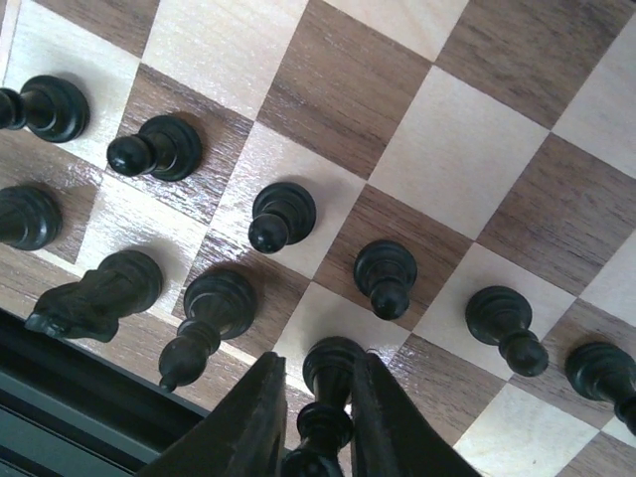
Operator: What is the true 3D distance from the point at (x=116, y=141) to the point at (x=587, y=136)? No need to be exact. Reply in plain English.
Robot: 0.10 metres
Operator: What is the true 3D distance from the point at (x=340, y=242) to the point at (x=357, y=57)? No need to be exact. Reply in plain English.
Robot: 0.04 metres
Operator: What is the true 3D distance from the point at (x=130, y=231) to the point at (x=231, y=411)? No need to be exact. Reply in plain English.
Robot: 0.06 metres
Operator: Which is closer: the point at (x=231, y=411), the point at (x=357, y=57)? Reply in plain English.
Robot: The point at (x=231, y=411) sits closer.
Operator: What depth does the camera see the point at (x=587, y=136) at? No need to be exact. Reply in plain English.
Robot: Somewhere near 0.09 metres.
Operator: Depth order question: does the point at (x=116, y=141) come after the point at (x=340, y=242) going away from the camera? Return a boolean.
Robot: False
